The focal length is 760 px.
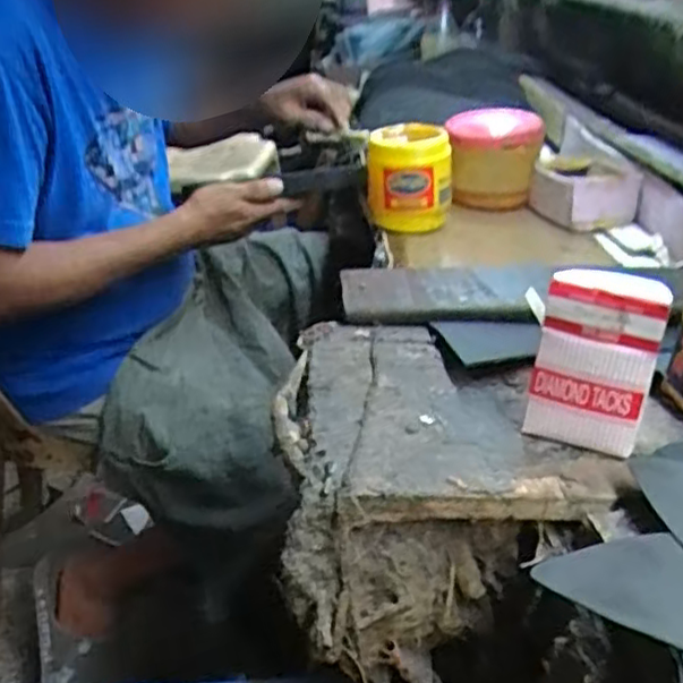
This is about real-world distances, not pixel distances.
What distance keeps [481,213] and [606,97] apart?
0.558 meters

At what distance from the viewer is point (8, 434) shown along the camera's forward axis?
1.036 meters

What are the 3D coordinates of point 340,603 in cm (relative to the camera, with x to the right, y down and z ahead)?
(-0.1, 16.2, 46.5)

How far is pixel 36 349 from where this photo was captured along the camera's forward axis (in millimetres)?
889

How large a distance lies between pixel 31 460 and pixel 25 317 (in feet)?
1.023

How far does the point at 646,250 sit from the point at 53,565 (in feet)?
3.046

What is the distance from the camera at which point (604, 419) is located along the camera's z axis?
494 millimetres

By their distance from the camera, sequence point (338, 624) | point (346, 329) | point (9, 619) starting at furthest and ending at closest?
point (9, 619) > point (346, 329) > point (338, 624)

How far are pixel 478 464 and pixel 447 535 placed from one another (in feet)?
0.169

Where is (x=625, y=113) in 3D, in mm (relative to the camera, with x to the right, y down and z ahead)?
(485, -388, 1286)

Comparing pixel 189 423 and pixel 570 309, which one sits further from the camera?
pixel 189 423

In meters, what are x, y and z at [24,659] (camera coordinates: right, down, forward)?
(-0.490, 0.492, 1.165)

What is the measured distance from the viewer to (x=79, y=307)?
32.96 inches

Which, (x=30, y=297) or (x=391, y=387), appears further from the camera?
(x=30, y=297)

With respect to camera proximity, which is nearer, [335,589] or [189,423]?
[335,589]

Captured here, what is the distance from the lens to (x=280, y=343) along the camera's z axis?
1083 millimetres

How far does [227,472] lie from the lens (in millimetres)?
938

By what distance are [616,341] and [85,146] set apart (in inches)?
24.46

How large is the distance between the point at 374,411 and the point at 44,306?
436mm

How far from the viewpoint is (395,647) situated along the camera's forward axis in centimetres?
51.8

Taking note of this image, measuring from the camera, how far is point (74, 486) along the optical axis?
1431mm

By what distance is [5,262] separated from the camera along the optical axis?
2.564ft

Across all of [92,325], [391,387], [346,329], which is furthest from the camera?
[92,325]
